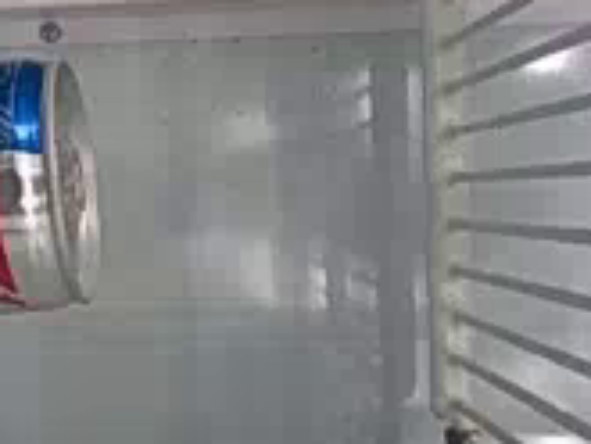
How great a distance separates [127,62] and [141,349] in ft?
0.376

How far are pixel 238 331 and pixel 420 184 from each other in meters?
0.092

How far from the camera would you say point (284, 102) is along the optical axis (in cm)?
31.3

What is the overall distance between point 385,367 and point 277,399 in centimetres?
4.4

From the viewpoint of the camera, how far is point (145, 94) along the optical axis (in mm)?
304

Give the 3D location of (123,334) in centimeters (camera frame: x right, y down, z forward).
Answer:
(-6.9, 4.5, 30.5)

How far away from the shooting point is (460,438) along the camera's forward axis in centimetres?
29.8

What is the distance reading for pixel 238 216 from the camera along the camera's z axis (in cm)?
31.1

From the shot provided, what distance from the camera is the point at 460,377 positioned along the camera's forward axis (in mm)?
308

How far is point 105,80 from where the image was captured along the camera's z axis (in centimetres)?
30.2

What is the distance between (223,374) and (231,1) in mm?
147

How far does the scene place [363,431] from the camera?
0.318 metres

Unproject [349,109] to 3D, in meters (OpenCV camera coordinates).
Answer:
(0.019, -0.045, 0.317)

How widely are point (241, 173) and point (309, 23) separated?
0.212 ft

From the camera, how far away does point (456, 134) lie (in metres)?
0.300

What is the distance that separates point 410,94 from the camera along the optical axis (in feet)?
1.052

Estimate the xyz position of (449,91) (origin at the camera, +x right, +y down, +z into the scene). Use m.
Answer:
(0.054, -0.048, 0.302)

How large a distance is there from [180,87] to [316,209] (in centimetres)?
7.2
